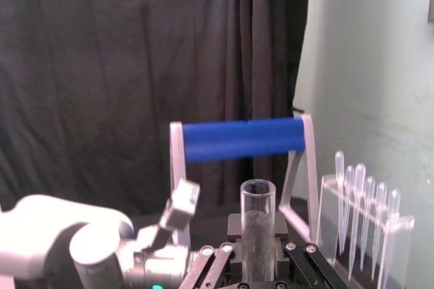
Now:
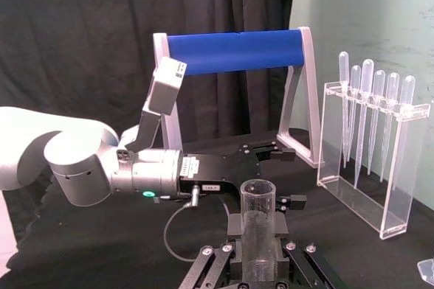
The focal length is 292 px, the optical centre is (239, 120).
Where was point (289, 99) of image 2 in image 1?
[291, 176]
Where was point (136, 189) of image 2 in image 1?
[146, 283]
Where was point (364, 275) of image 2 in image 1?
out of view
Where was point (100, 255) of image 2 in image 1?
out of view
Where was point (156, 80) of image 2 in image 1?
[174, 206]
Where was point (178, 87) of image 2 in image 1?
[192, 212]
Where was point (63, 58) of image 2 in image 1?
[82, 111]
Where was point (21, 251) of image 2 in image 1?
out of view
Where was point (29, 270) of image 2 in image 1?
out of view
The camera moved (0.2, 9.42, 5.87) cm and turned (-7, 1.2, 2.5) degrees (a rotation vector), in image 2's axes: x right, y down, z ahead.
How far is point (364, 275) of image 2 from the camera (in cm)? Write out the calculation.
In image 1: out of view, so can't triangulate
Estimated depth: about 35.2 cm
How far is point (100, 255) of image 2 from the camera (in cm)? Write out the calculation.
In image 1: out of view, so can't triangulate
Estimated depth: about 40.3 cm
